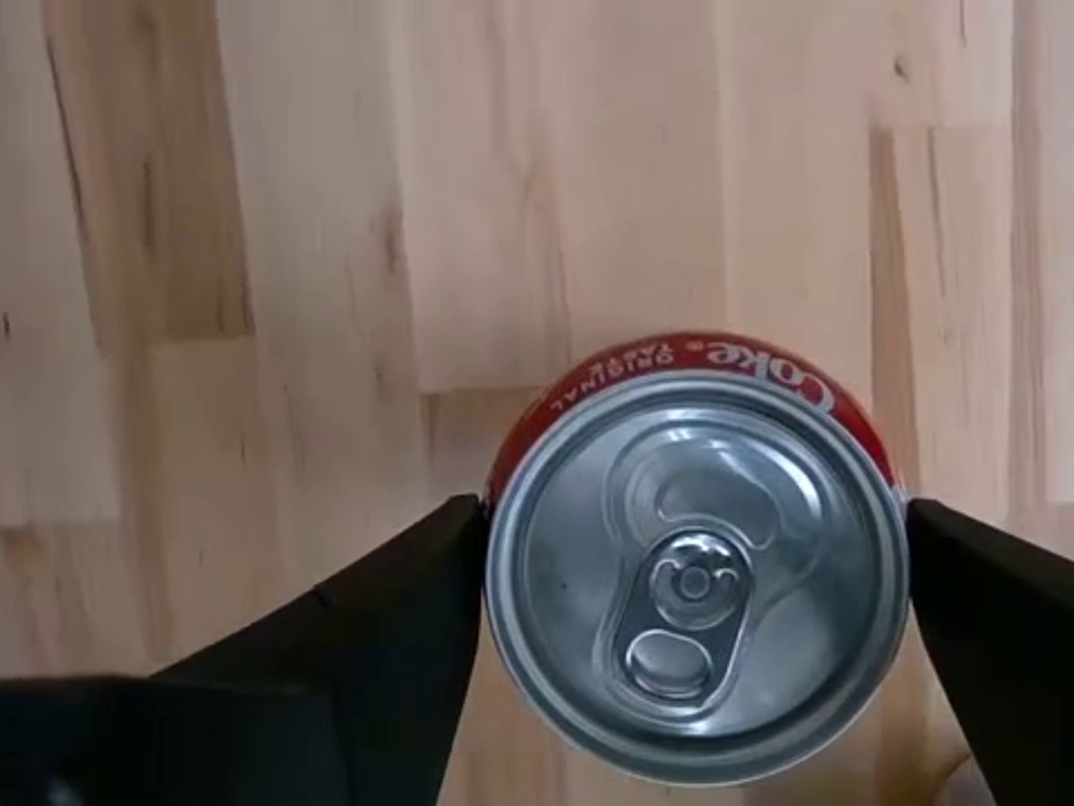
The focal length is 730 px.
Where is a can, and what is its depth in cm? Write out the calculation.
Location: (699, 556)
Opposite edges: (488, 558), (907, 558)
Span in the image = 907 − 488 = 419 px
Physical span ≈ 5.7 cm
Distance = focal length × physical span ÷ span in the image = 730 × 5.7 ÷ 419 = 9.9 cm
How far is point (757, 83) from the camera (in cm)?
20.4
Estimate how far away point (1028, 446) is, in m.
0.223
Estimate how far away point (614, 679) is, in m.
0.100
